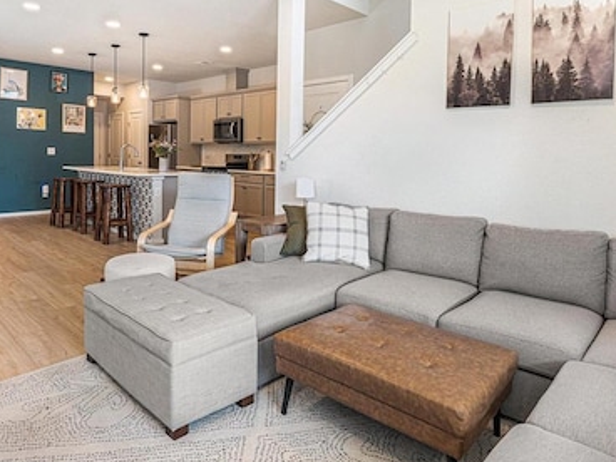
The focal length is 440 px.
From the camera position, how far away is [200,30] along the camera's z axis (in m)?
5.45

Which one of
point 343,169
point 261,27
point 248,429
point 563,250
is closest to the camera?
point 248,429

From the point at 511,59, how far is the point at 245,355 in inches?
96.5

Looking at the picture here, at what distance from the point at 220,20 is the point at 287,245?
3.31m

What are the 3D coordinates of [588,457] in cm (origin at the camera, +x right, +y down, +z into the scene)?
(72, 58, 126)

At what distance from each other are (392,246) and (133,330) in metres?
1.78

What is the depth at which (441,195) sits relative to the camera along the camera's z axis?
3.25 m

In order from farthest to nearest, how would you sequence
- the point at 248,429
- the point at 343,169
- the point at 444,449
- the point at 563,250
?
the point at 343,169
the point at 563,250
the point at 248,429
the point at 444,449

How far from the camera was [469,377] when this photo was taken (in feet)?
5.60

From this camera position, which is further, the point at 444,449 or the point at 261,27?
the point at 261,27

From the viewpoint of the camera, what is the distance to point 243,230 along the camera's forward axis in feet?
11.7

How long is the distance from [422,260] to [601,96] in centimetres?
139

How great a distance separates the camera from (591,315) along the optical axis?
2.30m

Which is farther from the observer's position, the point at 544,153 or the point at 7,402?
the point at 544,153

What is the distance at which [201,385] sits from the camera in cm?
192

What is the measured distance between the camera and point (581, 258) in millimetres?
2443

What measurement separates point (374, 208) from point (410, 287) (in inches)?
36.9

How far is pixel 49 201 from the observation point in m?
8.00

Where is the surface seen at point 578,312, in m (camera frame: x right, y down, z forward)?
(1.32, 0.38, 2.31)

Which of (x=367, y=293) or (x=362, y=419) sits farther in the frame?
(x=367, y=293)

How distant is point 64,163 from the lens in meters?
8.12

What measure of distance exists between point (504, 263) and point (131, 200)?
4857 millimetres

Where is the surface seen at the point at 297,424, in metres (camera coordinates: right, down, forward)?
(-0.06, 0.85, 2.06)
